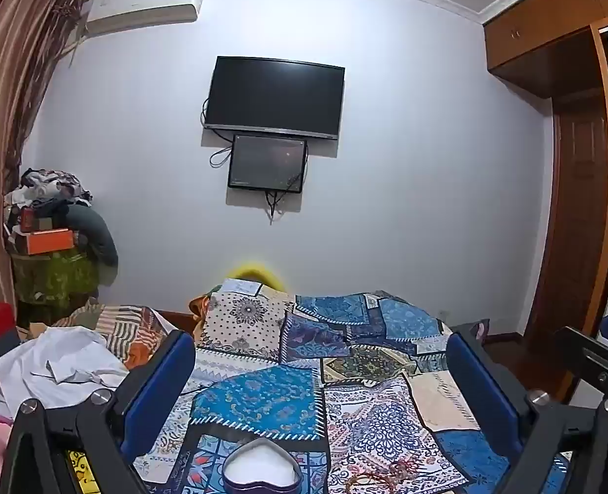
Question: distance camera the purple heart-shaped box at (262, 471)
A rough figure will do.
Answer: 1 ft.

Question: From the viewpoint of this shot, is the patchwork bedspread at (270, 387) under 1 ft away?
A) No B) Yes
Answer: A

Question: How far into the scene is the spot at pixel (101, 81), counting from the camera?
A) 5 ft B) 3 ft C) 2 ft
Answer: A

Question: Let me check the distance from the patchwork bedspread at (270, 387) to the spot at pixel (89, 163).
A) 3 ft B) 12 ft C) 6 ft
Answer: C

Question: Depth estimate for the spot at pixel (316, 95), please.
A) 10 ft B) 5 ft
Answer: B

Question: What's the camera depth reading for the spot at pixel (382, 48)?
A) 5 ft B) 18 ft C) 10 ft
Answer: A

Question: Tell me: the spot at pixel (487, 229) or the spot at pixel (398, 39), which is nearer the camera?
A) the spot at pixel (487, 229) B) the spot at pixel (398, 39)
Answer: B

